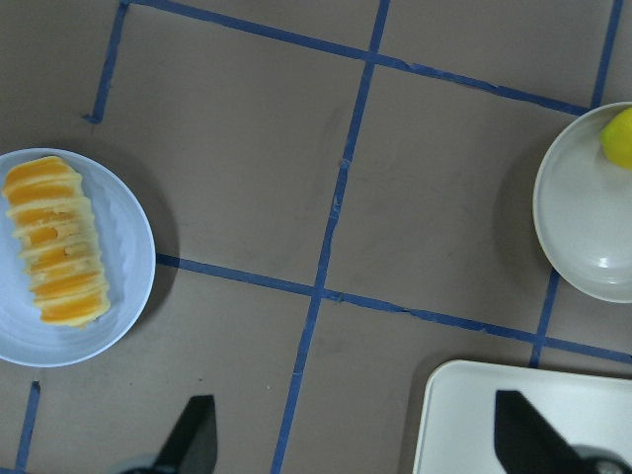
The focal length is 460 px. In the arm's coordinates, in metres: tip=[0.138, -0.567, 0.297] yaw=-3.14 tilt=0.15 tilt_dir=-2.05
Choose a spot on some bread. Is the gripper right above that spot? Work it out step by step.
Bread: pixel (51, 214)
Where the gripper would land: (310, 301)
Gap right in the image ≈ -0.226 m
Gap up in the image ≈ 0.087 m
Image right, in the arm's axes = (cos(yaw), sin(yaw)) = (cos(-3.14), sin(-3.14)) = (-1.000, -0.002)
Image up, in the arm's axes = (-sin(yaw), cos(yaw)) = (0.002, -1.000)
Move = gap right × image right + gap up × image up = -0.226 × (-1.000, -0.002) + 0.087 × (0.002, -1.000) = (0.226, -0.087) m
New position = tip + move = (0.138, -0.567) + (0.226, -0.087) = (0.364, -0.654) m
Distance to move = √(0.226² + (-0.087)²) = 0.242 m
Lined up (within 0.02 m)? 0.242 ≥ 0.02, so no
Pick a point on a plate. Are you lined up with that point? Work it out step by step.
Plate: pixel (583, 193)
Where the gripper would land: (310, 301)
Gap right in the image ≈ 0.282 m
Gap up in the image ≈ 0.106 m
Image right, in the arm's axes = (cos(yaw), sin(yaw)) = (cos(-3.14), sin(-3.14)) = (-1.000, -0.002)
Image up, in the arm's axes = (-sin(yaw), cos(yaw)) = (0.002, -1.000)
Move = gap right × image right + gap up × image up = 0.282 × (-1.000, -0.002) + 0.106 × (0.002, -1.000) = (-0.282, -0.107) m
New position = tip + move = (0.138, -0.567) + (-0.282, -0.107) = (-0.144, -0.674) m
Distance to move = √((-0.282)² + (-0.107)²) = 0.302 m
Lined up (within 0.02 m)? 0.302 ≥ 0.02, so no
